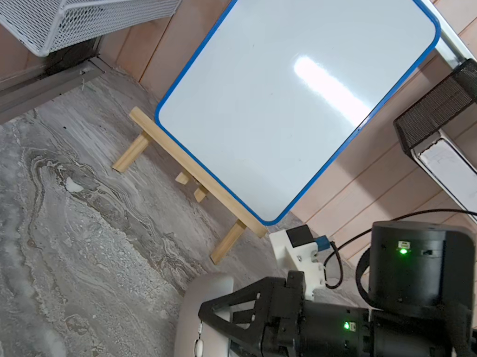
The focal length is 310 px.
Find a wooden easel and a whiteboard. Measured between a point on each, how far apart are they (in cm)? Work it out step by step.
Wooden easel: at (153, 135), depth ≈ 38.2 cm
Whiteboard: at (323, 33), depth ≈ 35.5 cm
Gap in the image plane ≈ 22.5 cm
Depth gap = 38.2 - 35.5 = 2.7 cm
Total distance = sqrt(gap in the image plane^2 + depth gap^2) = sqrt(22.5^2 + 2.7^2) = 22.7 cm
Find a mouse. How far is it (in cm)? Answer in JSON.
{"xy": [199, 343], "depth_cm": 29.2}
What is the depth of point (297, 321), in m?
0.239
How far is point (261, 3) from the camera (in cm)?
35.4
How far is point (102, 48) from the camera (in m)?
0.586
